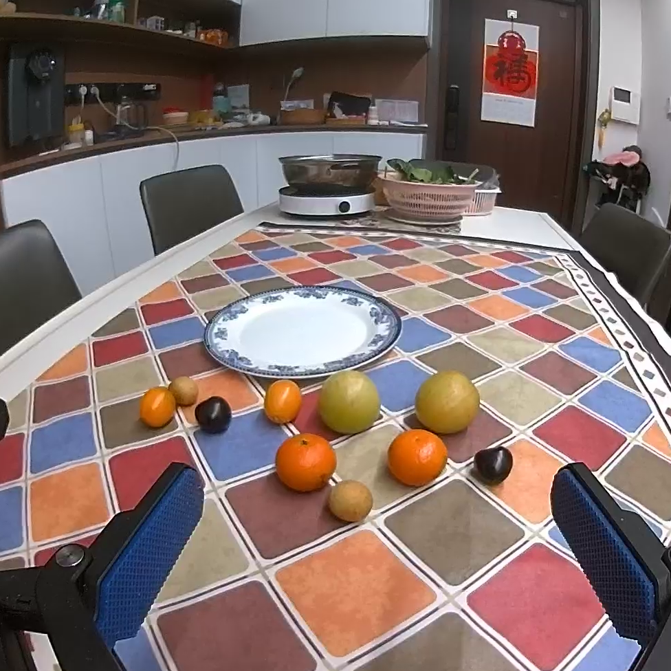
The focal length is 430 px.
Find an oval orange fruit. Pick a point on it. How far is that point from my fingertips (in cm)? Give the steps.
Where the fingertips would meet: pixel (381, 456), depth ≈ 12.9 cm
Oval orange fruit: pixel (282, 401), depth ≈ 32.3 cm
Ahead = object depth - fingertip depth = 32.3 - 12.9 = 19.4 cm
Right of the fingertips ≈ -7.6 cm
Down from the fingertips ≈ 1.2 cm
Straight-line distance = √(ahead² + right² + down²) = √(19.4² + (-7.6)² + 1.2²) = 20.9 cm
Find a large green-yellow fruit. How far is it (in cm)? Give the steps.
Position in the image: (348, 401)
Opposite edges: (317, 413), (378, 393)
Span in the image = √((378 - 317)² + (413 - 393)²) = 64 px
Actual span ≈ 4.9 cm
Depth = focal length · actual span / span in the image = 430 · 4.9 / 64 = 32.9 cm
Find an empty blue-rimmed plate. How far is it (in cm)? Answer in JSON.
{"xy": [302, 295], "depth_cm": 54.6}
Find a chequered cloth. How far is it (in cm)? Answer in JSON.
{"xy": [371, 587], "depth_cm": 20.8}
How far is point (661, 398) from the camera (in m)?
0.374
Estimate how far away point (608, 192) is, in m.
1.955
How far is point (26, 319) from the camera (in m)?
0.700
